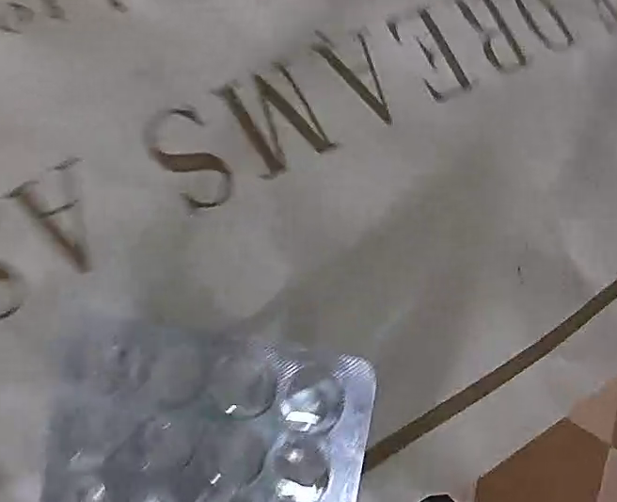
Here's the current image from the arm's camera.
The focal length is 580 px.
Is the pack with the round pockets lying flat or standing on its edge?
It is lying flat.
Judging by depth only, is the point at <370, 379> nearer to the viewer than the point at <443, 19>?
Yes.
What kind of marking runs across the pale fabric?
Large brown capital letters
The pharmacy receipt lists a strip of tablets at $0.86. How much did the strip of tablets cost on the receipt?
The strip of tablets cost $0.86.
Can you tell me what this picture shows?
A shiny, see-through blister pack with round pockets rests on pale fabric printed with brown lettering, with brown and tan shapes in one corner.
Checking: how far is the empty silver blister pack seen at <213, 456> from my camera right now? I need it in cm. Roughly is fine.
12 cm.
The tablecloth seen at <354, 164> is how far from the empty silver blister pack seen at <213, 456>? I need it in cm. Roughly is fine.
8 cm.
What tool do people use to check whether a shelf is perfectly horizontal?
A spirit level
